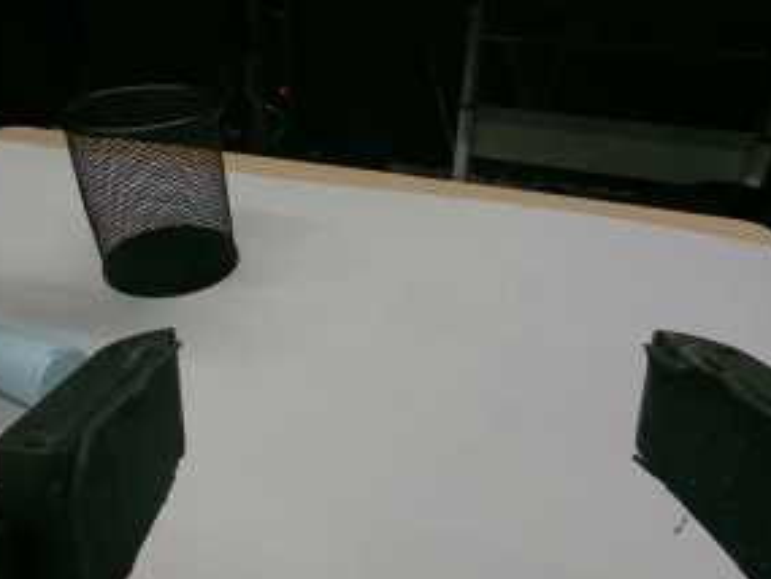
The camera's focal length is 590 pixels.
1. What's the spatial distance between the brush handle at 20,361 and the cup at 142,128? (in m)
About 0.123 meters
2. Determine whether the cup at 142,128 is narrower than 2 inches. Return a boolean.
False
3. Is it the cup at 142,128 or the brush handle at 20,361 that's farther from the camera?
The cup
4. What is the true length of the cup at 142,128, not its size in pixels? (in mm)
About 128 millimeters
